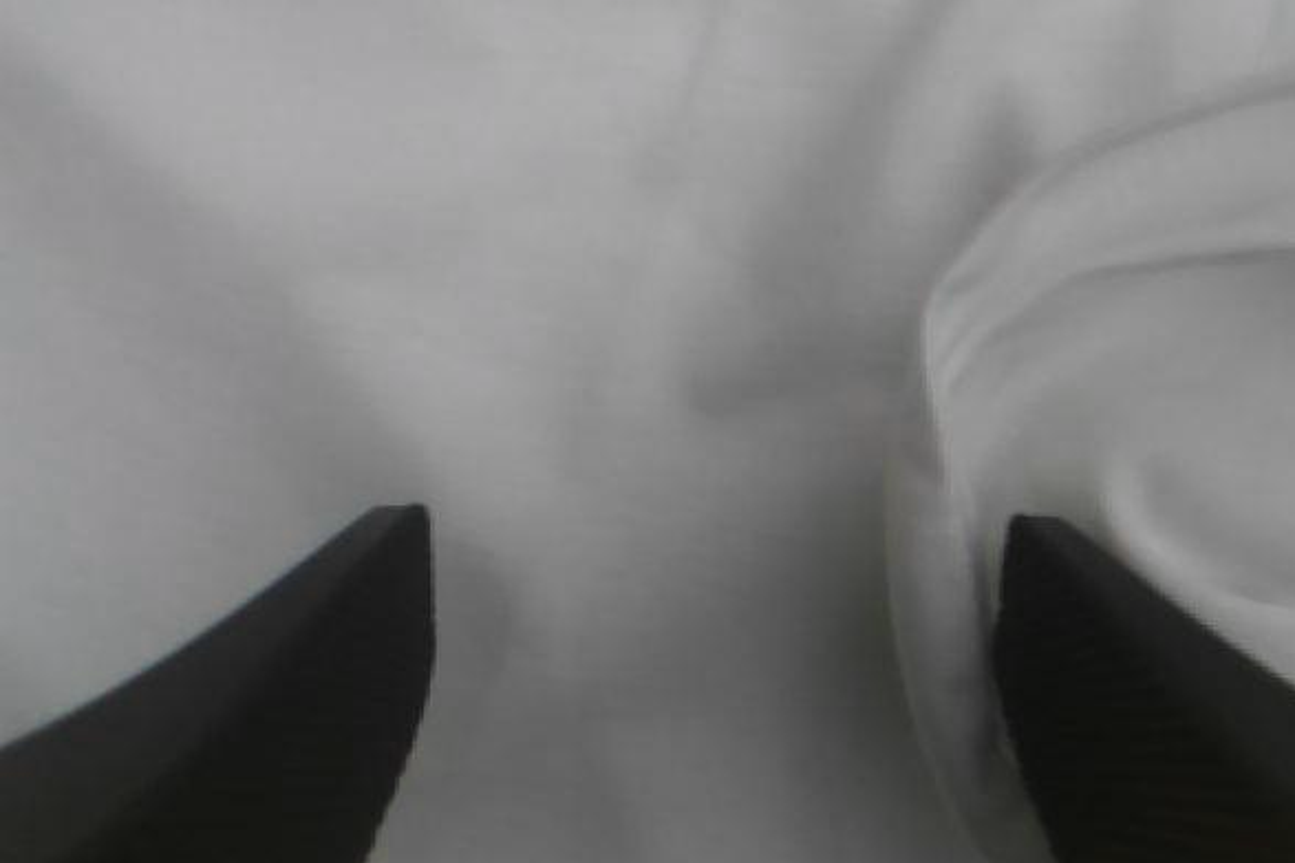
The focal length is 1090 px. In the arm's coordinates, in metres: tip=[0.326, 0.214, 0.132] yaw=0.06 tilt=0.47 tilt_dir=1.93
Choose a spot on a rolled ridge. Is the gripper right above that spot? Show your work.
Rolled ridge: at (945, 574)
Spot straight below the gripper: (752, 539)
Error right in the image ≈ 0.027 m
Error up in the image ≈ -0.001 m
Image right, in the arm's axes = (cos(yaw), sin(yaw)) = (cos(0.06), sin(0.06)) = (0.998, 0.060)
Image up, in the arm's axes = (-sin(yaw), cos(yaw)) = (-0.060, 0.998)
Move = error right * image right + error up * image up = 0.027 * (0.998, 0.060) + (-0.001) * (-0.060, 0.998) = (0.027, 0.001) m
New position = tip + move = (0.326, 0.214) + (0.027, 0.001) = (0.353, 0.215) m
Length of the move = sqrt(0.027^2 + 0.001^2) = 0.027 m
Lined up (within 0.02 m)? 0.027 >= 0.02, so no
